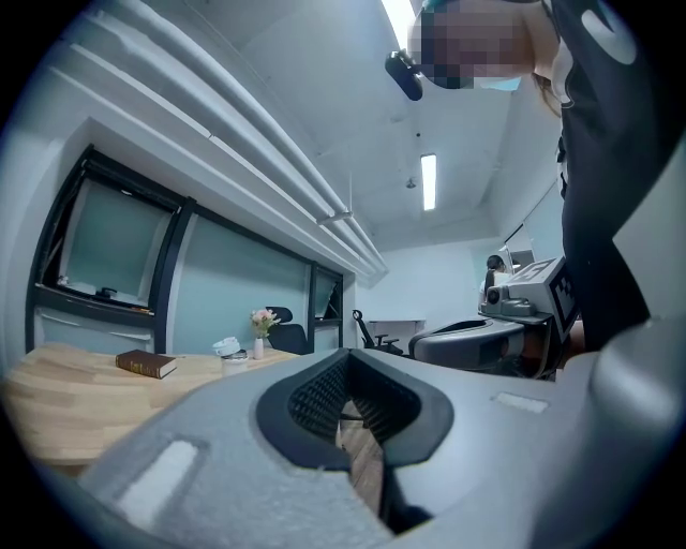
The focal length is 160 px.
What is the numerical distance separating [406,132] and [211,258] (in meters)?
2.780

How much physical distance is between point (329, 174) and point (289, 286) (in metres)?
1.877

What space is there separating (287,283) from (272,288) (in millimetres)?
254

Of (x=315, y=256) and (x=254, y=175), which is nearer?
(x=254, y=175)

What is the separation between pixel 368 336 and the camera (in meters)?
2.384

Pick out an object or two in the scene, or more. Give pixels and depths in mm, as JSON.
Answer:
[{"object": "cup", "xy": [229, 351], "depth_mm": 409}]

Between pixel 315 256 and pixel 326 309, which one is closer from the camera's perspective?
pixel 315 256

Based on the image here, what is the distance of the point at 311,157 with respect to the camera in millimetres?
1935

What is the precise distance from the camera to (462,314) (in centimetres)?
275.9

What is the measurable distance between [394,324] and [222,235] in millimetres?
3223

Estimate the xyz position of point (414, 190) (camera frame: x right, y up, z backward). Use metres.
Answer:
(1.364, 1.599, -2.834)

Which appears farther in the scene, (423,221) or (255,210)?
(423,221)

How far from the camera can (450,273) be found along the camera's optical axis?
10.110 feet

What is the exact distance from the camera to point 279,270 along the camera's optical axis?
1.857 metres

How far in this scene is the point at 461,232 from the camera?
3183 mm

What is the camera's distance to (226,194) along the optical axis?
97.0cm

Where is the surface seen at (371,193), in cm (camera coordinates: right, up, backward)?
(53.0, 155.4, -300.2)

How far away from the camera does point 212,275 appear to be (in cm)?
114.7
